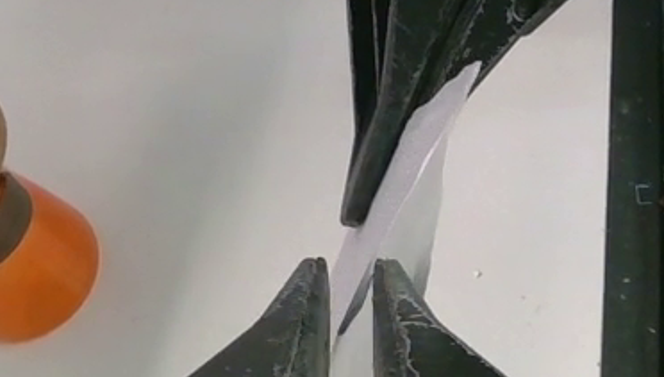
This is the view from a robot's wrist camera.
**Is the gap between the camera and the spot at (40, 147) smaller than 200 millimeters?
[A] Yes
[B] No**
B

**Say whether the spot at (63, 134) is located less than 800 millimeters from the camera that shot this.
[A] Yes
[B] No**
A

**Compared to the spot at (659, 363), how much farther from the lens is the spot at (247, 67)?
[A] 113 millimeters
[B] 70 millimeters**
A

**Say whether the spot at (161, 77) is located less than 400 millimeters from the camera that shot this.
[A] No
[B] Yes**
A

